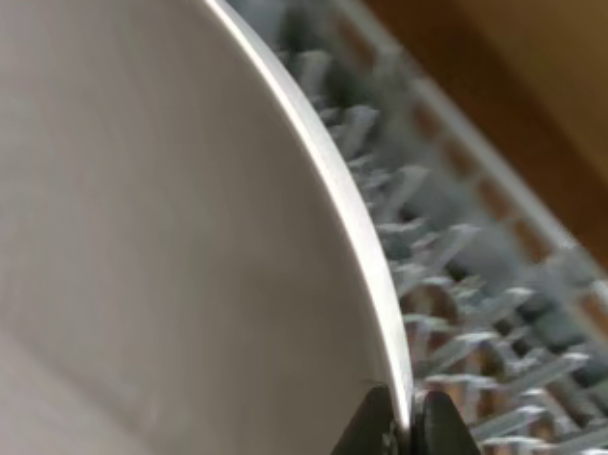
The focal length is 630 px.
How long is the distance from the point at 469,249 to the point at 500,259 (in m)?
0.02

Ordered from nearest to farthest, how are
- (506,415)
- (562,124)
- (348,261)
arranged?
(348,261), (506,415), (562,124)

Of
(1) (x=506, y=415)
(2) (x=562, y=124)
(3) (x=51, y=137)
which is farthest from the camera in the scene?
(2) (x=562, y=124)

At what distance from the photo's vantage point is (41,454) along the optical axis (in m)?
0.16

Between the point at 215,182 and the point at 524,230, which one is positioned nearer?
the point at 215,182

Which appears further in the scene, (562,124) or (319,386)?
(562,124)

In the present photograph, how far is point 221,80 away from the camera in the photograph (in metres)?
0.11

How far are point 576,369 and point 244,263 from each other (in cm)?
39.3

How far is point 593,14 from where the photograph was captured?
516 mm

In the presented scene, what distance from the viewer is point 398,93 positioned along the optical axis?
46.4 cm

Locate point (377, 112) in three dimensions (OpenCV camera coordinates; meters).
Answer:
(0.058, -0.090, 0.483)

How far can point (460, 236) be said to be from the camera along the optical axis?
45.3 cm

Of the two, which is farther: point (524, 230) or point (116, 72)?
point (524, 230)

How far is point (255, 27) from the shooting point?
50.3cm

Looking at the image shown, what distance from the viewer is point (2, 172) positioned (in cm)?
14.5

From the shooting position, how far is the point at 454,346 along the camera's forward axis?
1.438ft

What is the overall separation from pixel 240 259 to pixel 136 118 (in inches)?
1.29

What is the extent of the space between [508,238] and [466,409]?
12.3 cm

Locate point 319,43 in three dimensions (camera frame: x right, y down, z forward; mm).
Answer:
(14, -150, 505)

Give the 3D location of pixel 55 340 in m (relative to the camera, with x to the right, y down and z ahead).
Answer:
(-0.055, 0.025, 0.153)

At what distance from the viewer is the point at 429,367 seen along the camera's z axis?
1.408ft

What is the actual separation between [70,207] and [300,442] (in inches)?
2.69

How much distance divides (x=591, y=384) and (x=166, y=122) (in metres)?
0.42
